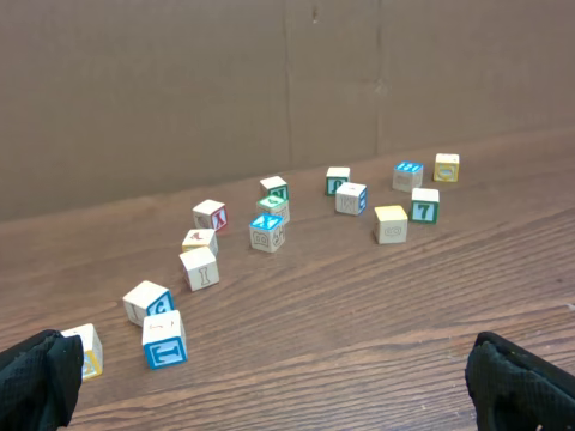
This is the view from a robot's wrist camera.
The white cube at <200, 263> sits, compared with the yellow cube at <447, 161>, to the left in the photo.
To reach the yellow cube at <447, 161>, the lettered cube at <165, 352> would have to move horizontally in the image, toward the right.
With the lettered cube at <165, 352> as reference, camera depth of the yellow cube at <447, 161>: farther.
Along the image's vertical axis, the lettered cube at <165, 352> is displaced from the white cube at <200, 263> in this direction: down.
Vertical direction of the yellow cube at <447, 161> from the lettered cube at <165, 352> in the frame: up
